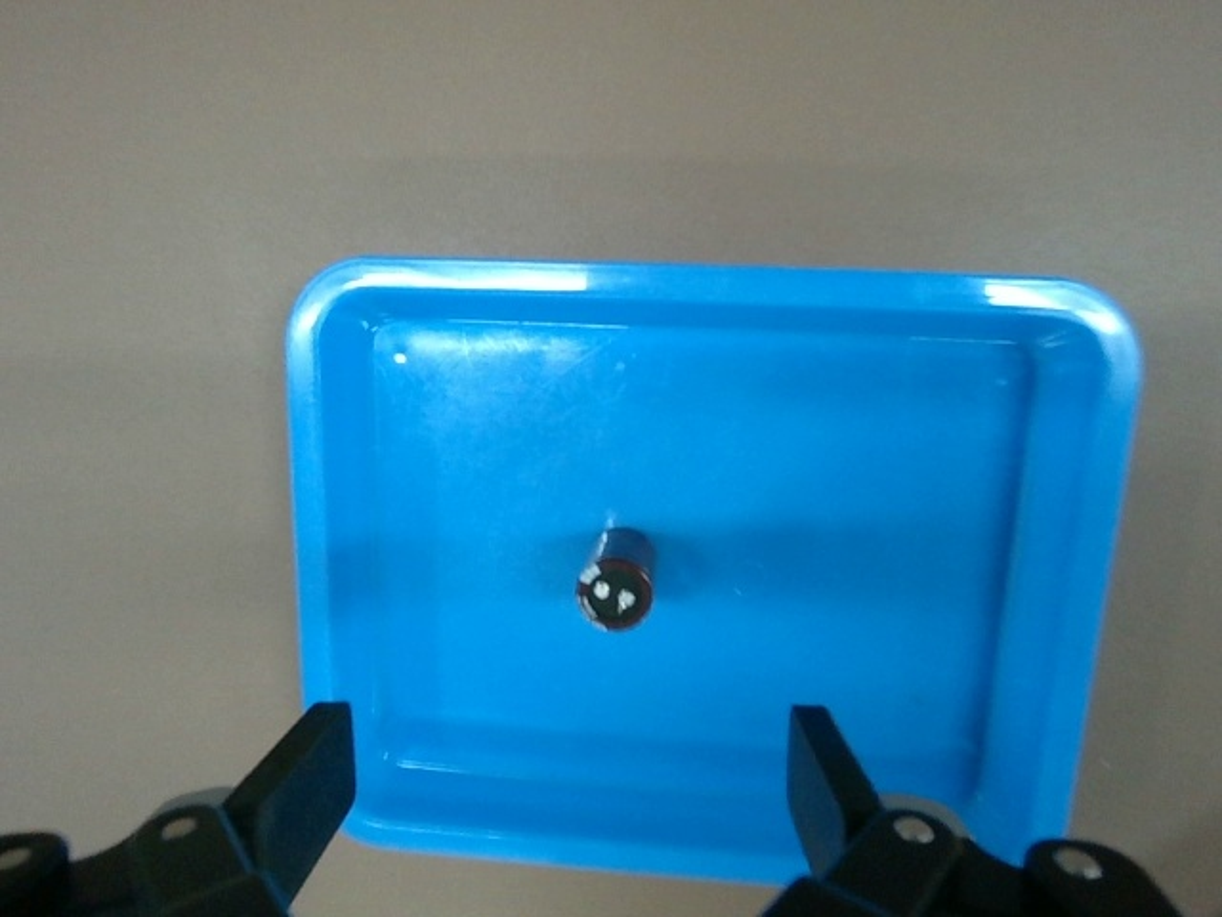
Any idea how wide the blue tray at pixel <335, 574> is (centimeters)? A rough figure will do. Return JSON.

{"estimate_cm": 33}

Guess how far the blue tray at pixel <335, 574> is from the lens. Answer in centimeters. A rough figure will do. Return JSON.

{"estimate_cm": 32}

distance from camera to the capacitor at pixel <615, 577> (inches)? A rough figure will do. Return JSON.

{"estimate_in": 11}

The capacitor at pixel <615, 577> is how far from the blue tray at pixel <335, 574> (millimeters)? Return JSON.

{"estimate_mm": 127}

